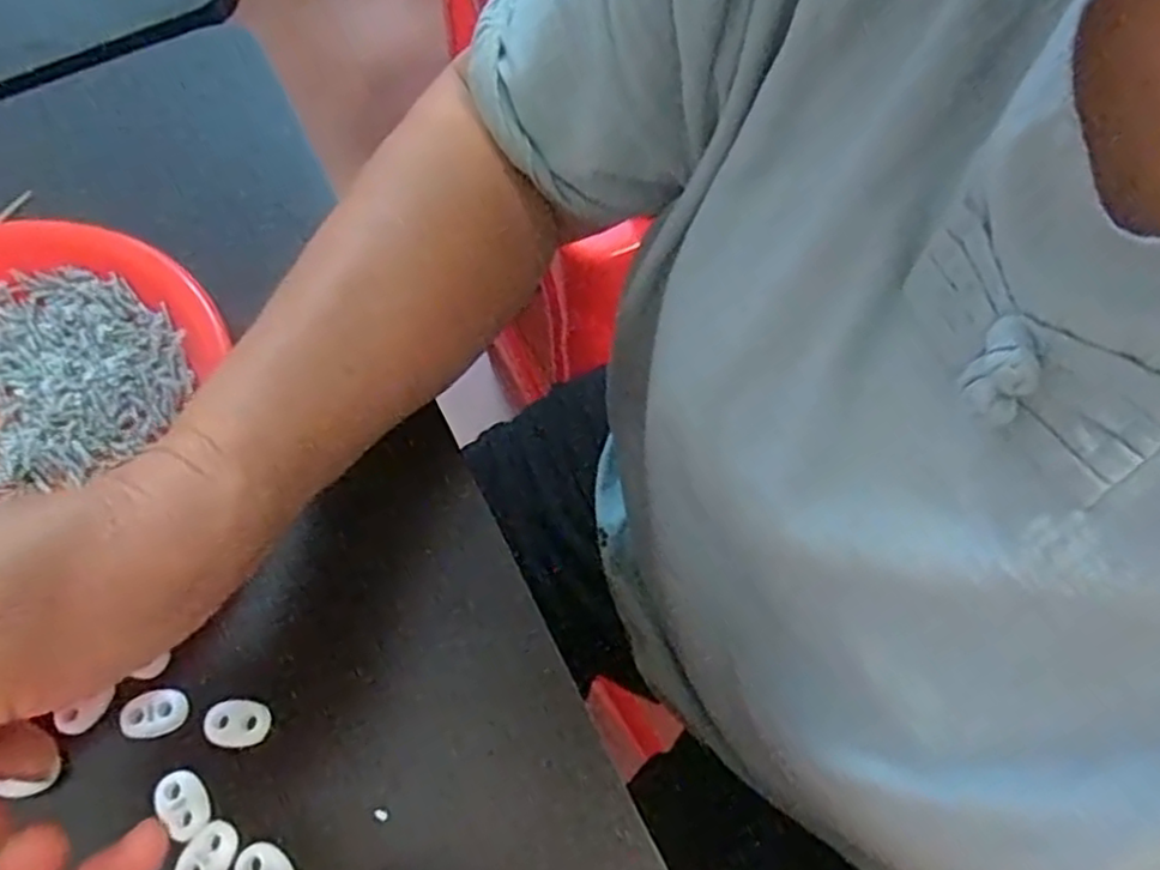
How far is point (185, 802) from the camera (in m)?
0.267
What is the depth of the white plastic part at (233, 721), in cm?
28.0
